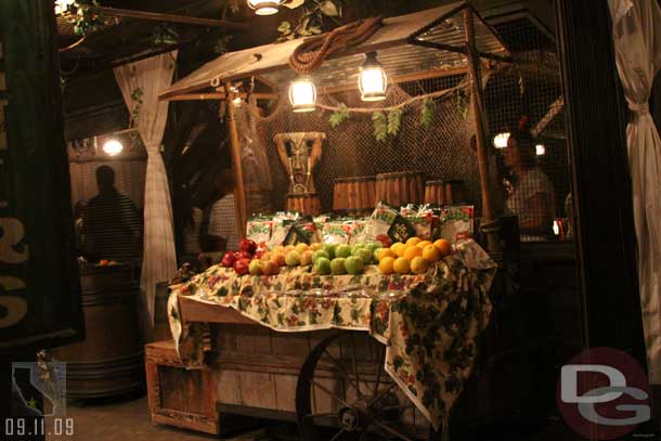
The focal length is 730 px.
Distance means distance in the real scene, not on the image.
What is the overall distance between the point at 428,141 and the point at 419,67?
0.71m

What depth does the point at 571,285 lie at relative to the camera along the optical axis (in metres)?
6.45

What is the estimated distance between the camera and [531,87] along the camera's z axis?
261 inches

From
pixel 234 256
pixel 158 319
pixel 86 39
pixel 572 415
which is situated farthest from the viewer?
pixel 86 39

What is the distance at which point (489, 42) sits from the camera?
648 centimetres

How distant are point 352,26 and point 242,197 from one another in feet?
7.75

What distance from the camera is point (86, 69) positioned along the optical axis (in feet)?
33.9

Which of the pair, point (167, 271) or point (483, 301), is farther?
point (167, 271)

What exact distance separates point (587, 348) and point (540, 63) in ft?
9.53

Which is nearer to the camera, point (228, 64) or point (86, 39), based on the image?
point (228, 64)

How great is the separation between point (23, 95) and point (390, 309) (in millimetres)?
3491

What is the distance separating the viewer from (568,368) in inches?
226

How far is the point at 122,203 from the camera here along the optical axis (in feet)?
35.6

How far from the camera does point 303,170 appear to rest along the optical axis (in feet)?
24.1

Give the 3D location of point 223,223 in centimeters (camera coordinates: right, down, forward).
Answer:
(-140, 4, 955)

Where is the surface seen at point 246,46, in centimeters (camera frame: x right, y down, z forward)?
(-103, -214, 895)

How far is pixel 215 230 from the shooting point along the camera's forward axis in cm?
962

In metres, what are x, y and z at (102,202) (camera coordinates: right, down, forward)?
(-3.45, -0.28, 11.02)

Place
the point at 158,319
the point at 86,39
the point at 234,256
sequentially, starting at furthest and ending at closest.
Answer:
the point at 86,39 > the point at 158,319 > the point at 234,256

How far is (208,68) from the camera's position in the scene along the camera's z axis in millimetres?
7484

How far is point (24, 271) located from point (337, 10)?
6.08 metres

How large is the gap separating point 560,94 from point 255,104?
304 cm

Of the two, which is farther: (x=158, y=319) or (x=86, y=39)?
(x=86, y=39)
